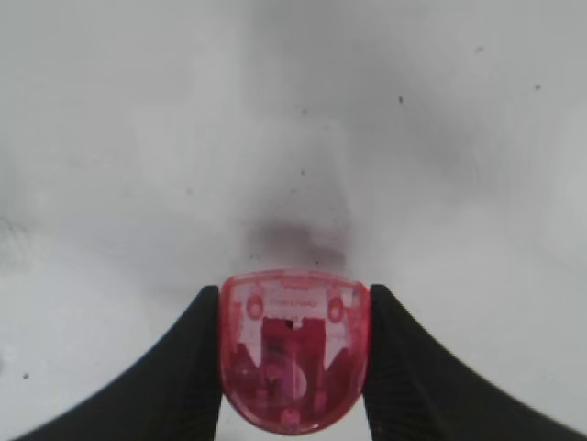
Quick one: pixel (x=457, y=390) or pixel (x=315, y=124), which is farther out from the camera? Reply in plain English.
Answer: Depth comparison of pixel (x=315, y=124) and pixel (x=457, y=390): the farther is pixel (x=315, y=124).
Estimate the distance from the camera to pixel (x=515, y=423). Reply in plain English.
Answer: The scene depth at pixel (x=515, y=423) is 62 mm.
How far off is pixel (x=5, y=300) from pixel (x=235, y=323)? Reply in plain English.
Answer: Between pixel (x=235, y=323) and pixel (x=5, y=300), the distance is 84 mm.
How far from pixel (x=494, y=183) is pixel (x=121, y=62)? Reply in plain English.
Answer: The Euclidean distance from pixel (x=121, y=62) to pixel (x=494, y=183) measures 101 mm.
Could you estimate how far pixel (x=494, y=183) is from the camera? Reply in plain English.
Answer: The depth of pixel (x=494, y=183) is 125 mm.
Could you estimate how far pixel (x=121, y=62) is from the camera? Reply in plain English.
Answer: Relative to the camera, pixel (x=121, y=62) sits at a depth of 107 mm.
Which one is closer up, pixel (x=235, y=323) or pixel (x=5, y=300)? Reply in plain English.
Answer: Of the two, pixel (x=235, y=323) and pixel (x=5, y=300), the one nearest the camera is pixel (x=235, y=323).
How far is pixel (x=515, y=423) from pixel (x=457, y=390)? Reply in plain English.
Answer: Measured in 3D, the distance from pixel (x=515, y=423) to pixel (x=457, y=390) is 11 mm.
